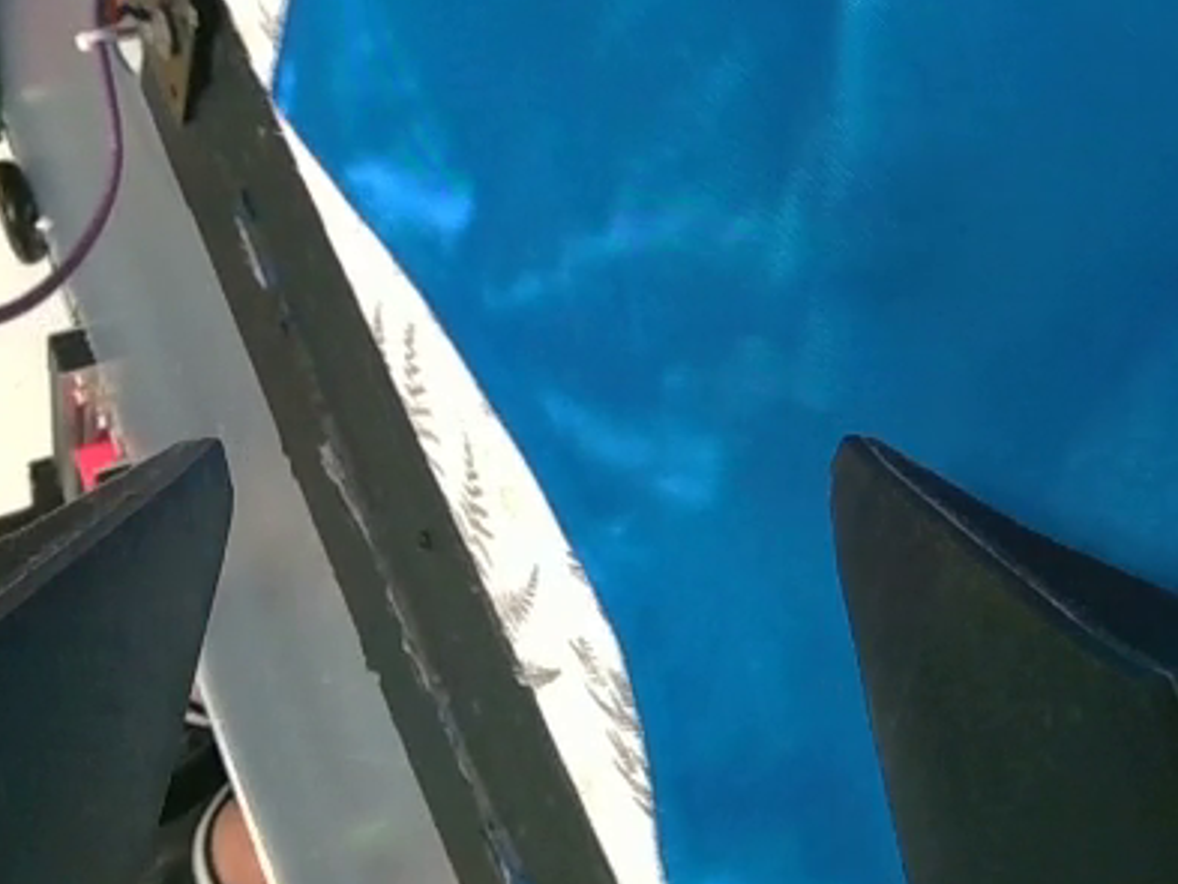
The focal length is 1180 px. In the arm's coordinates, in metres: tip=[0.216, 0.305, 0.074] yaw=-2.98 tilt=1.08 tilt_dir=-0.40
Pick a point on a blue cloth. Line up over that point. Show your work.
Blue cloth: at (912, 13)
Where the gripper would land: (822, 372)
Offset right in the picture ≈ 0.012 m
Offset up in the picture ≈ 0.053 m
Picture right, in the arm's axes = (cos(yaw), sin(yaw)) = (cos(-2.98), sin(-2.98)) = (-0.987, -0.161)
Picture up, in the arm's axes = (-sin(yaw), cos(yaw)) = (0.161, -0.987)
Move = offset right × picture right + offset up × picture up = 0.012 × (-0.987, -0.161) + 0.053 × (0.161, -0.987) = (-0.003, -0.054) m
Target = tip + move = (0.216, 0.305) + (-0.003, -0.054) = (0.213, 0.251) m
Distance to move = √((-0.003)² + (-0.054)²) = 0.054 m
Already lined up (within 0.02 m)? 0.054 ≥ 0.02, so no
